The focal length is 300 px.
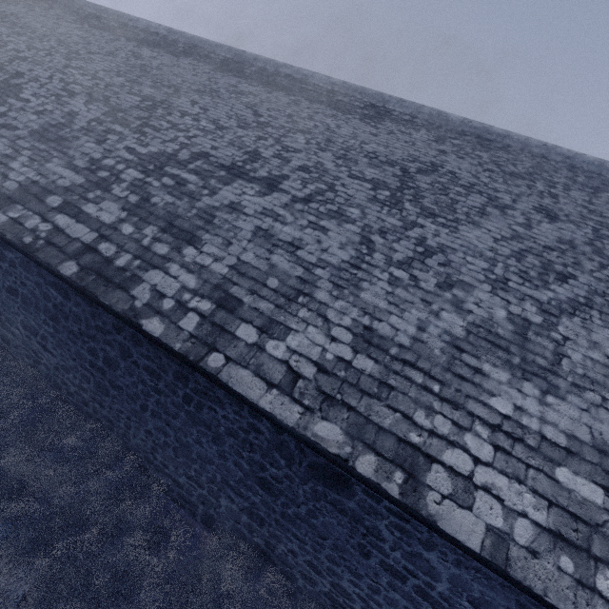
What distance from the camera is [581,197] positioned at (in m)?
6.79

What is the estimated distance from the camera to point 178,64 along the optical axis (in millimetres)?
10086

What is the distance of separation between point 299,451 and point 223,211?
15.0ft

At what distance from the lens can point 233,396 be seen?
14.1 ft

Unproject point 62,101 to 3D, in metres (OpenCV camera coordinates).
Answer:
(-6.61, -5.55, 8.31)

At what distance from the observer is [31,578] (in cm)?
378

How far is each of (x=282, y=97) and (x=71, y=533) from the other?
1078 cm

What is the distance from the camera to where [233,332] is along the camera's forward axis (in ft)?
15.4

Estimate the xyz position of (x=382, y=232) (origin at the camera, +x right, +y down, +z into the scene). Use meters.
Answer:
(1.50, -1.39, 5.91)

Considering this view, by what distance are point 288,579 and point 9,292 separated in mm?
7386

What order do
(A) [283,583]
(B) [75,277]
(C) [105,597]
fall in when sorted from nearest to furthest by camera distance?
1. (C) [105,597]
2. (A) [283,583]
3. (B) [75,277]

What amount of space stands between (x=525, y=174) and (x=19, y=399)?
11.8 metres

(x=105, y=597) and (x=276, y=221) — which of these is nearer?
(x=105, y=597)

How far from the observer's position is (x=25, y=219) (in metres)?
5.81

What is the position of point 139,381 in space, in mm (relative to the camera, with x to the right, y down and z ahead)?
(-2813, 1305, 5188)

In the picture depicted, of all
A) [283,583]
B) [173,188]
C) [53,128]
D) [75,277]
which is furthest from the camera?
[53,128]

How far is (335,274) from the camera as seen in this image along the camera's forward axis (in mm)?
5328

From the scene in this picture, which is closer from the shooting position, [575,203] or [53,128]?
[575,203]

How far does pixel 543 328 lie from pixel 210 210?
625cm

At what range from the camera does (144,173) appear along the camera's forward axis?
6.69 m

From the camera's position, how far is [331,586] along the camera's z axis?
174 inches

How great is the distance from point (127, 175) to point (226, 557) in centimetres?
745

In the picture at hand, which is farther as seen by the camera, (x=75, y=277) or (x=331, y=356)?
(x=75, y=277)
